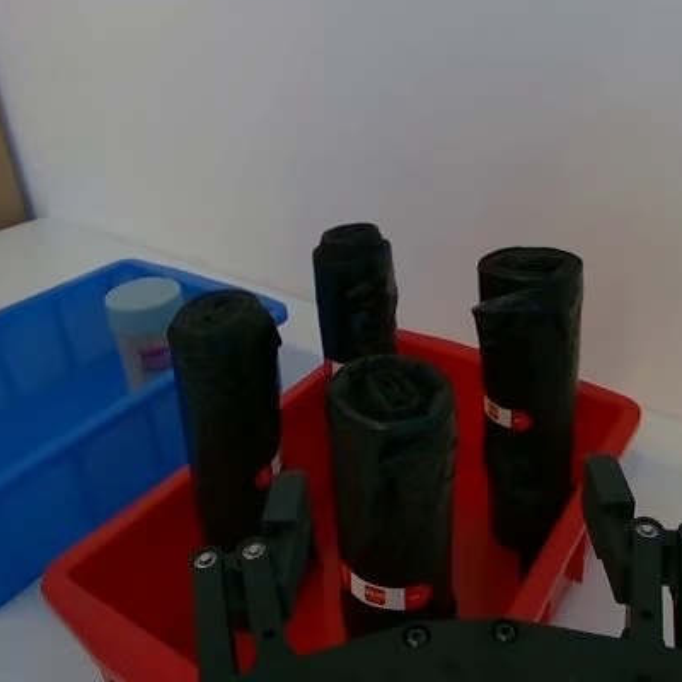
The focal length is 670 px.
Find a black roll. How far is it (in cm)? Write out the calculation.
Pixel: (389, 401)
Opposite edges: (336, 498), (450, 490)
Size in the image = √((450 − 336)² + (498 − 490)²) = 114 px
True size ≈ 3.8 cm
Distance from the camera = focal length × true size / size in the image = 670 × 3.8 / 114 = 22.3 cm
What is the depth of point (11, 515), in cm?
32.2
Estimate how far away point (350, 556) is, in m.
0.23
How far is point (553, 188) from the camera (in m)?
0.44
